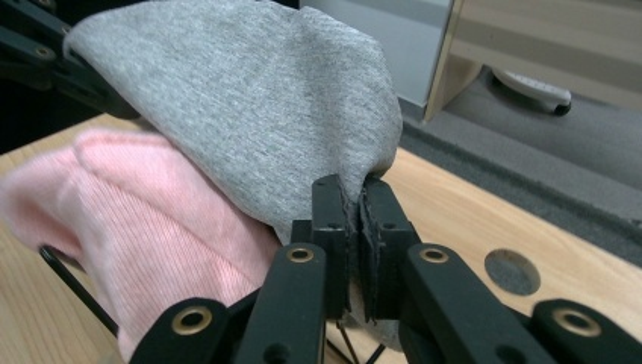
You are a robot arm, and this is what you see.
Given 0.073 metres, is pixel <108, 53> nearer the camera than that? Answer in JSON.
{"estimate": false}
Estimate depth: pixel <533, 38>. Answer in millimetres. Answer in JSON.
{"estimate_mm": 1064}
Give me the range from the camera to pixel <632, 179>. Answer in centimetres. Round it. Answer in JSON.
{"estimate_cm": 122}
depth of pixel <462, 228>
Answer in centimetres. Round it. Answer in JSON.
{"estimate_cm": 35}
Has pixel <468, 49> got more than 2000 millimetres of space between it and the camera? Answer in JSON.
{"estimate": false}
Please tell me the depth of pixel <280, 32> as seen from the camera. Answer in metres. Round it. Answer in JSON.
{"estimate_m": 0.14}
